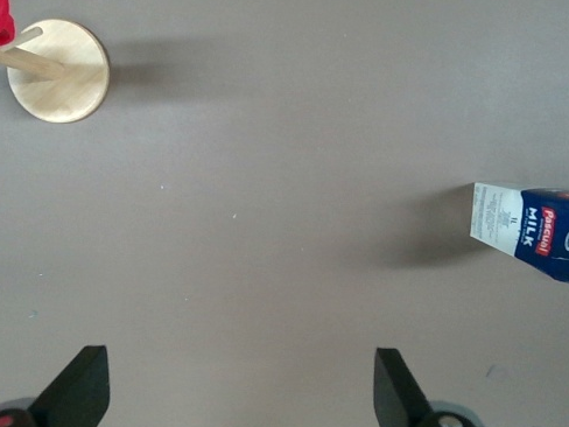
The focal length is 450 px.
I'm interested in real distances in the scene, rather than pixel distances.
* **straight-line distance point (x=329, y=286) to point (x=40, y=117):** 43 centimetres.
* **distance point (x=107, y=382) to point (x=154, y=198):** 45 centimetres.
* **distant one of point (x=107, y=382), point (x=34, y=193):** Point (x=34, y=193).
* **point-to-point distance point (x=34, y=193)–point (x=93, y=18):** 24 centimetres.
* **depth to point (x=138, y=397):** 62 centimetres.
